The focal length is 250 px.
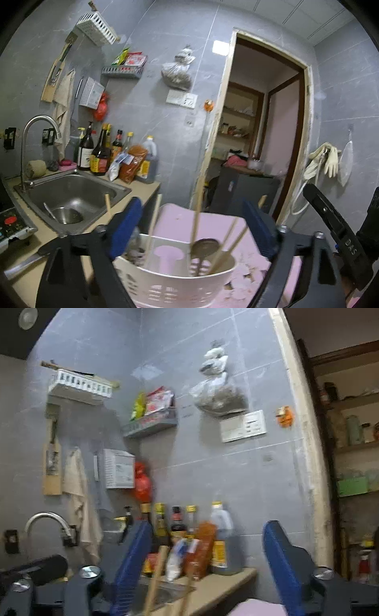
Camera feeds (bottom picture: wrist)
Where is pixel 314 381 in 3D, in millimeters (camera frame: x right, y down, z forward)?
(938, -606, 1616)

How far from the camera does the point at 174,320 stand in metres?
1.15

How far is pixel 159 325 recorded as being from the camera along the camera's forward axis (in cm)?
122.0

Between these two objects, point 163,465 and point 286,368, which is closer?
point 286,368

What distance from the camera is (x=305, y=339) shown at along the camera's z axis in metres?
1.84

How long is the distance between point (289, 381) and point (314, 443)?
23.2cm

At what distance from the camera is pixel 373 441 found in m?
1.52

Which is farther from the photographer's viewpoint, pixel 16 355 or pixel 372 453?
pixel 372 453

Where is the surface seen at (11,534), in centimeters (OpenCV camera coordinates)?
(-57.1, 22.8, 60.9)

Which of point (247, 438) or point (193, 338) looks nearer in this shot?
point (247, 438)

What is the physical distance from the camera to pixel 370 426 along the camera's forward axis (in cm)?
159.7

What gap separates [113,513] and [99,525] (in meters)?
0.14

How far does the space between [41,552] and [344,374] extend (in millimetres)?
2421

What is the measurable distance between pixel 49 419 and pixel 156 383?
1.828 feet

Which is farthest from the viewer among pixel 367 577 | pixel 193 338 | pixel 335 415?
pixel 335 415

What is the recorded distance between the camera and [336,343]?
1.67 metres

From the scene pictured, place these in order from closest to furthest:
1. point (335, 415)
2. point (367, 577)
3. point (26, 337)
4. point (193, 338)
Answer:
point (26, 337)
point (193, 338)
point (367, 577)
point (335, 415)

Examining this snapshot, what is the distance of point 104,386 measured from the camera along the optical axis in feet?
3.04

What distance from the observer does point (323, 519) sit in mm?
684

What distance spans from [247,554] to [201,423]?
0.54m

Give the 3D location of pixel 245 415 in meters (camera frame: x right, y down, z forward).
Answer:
(0.200, -0.165, 0.857)

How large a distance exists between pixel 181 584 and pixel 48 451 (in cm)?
65.9

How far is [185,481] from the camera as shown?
1.01m
